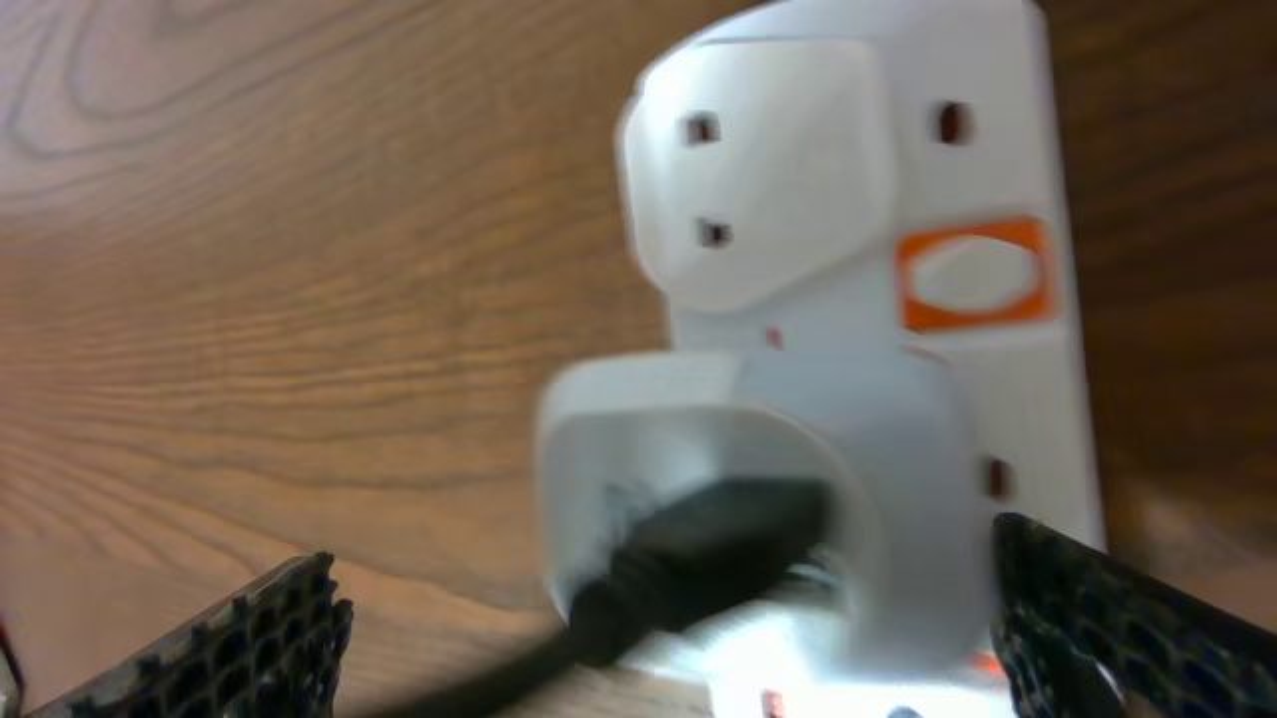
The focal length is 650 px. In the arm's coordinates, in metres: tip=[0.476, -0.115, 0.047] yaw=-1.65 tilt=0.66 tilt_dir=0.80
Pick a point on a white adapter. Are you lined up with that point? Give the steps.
White adapter: pixel (841, 152)
Going straight down, the gripper lands at: (763, 509)
Gap right in the picture ≈ 0.024 m
Gap up in the picture ≈ 0.066 m
Picture right, in the arm's axes = (cos(yaw), sin(yaw)) = (cos(-1.65), sin(-1.65)) = (-0.079, -0.997)
Picture up, in the arm's axes = (-sin(yaw), cos(yaw)) = (0.997, -0.079)
Move = gap right * picture right + gap up * picture up = 0.024 * (-0.079, -0.997) + 0.066 * (0.997, -0.079) = (0.064, -0.029) m
New position = tip + move = (0.476, -0.115) + (0.064, -0.029) = (0.540, -0.144) m
Distance to move = sqrt(0.064^2 + (-0.029)^2) = 0.070 m
Lined up (within 0.02 m)? 0.070 >= 0.02, so no
